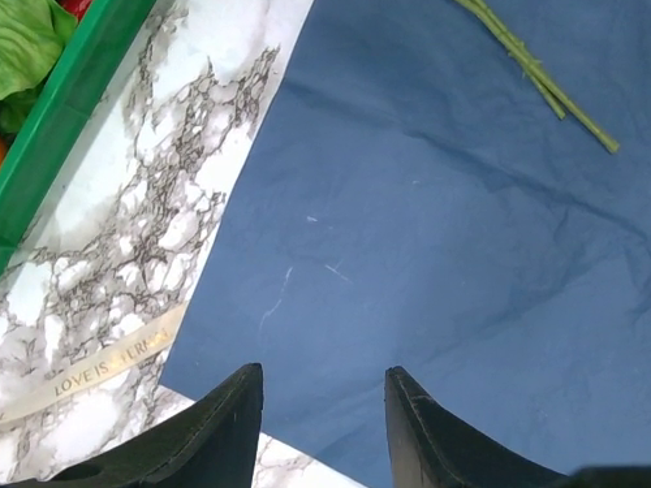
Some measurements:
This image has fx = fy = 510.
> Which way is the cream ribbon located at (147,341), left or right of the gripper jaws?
Left.
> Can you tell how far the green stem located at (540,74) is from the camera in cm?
38 centimeters.
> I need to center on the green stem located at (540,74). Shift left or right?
Right.
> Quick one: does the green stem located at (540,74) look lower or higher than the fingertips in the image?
Higher.
